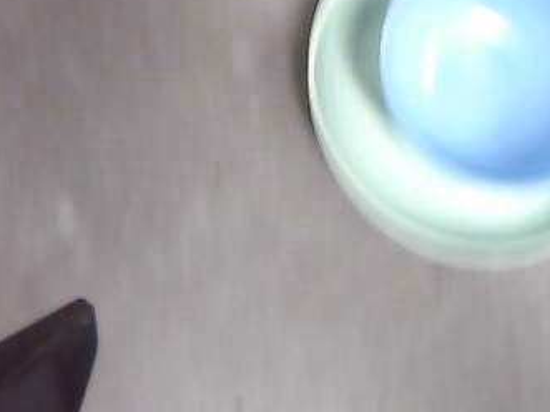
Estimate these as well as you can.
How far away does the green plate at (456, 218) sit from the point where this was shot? approximately 42.9cm
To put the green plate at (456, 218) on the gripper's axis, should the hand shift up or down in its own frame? down
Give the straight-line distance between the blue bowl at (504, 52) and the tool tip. approximately 35.1cm
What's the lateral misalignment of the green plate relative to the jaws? right 4.3cm
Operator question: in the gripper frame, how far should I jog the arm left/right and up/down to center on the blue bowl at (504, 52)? right 7.5cm, down 4.1cm
